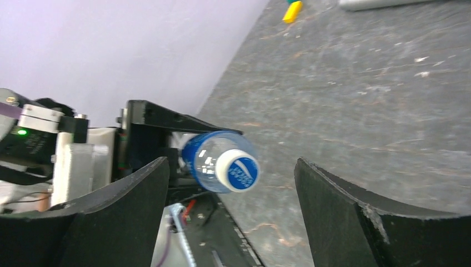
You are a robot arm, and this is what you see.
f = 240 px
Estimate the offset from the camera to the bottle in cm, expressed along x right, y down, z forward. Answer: (-0.7, 2.8, 17.5)
